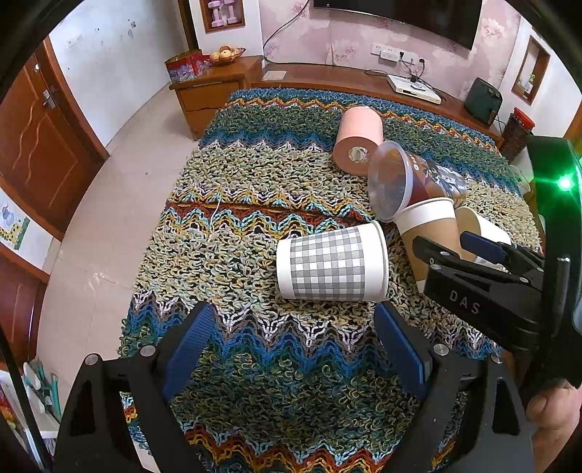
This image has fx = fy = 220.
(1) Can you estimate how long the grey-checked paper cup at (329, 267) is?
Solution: Measured end to end, the grey-checked paper cup at (329, 267) is approximately 3.3 inches.
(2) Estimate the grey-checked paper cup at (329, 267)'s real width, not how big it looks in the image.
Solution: Measured across, the grey-checked paper cup at (329, 267) comes to 2.2 inches.
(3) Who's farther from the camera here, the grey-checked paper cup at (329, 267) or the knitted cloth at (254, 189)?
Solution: As for the grey-checked paper cup at (329, 267) and the knitted cloth at (254, 189), the farther away is the knitted cloth.
